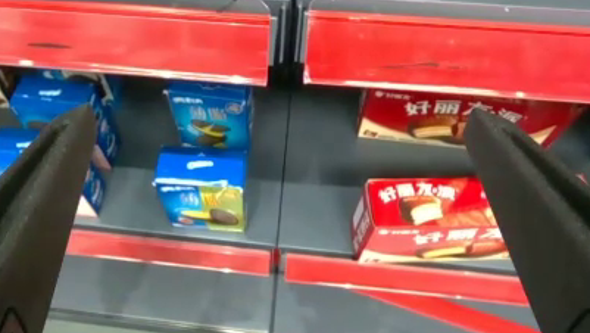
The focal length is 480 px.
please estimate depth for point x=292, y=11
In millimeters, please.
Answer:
It's about 265mm away.
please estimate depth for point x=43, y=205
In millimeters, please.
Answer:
It's about 86mm away.
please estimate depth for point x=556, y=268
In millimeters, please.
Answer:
It's about 94mm away.
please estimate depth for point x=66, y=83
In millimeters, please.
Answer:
It's about 554mm away.
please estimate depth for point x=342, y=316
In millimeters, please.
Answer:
It's about 922mm away.
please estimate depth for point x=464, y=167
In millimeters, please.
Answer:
It's about 677mm away.
